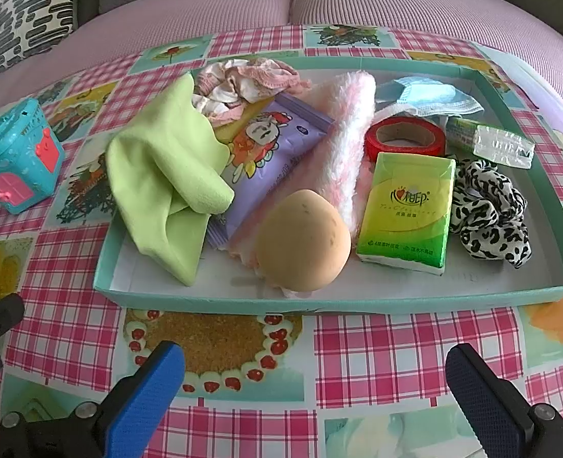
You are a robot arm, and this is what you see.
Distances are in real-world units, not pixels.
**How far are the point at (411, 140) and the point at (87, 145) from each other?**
0.330m

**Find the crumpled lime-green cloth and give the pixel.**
(159, 178)

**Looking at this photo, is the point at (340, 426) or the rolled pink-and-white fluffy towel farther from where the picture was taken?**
the rolled pink-and-white fluffy towel

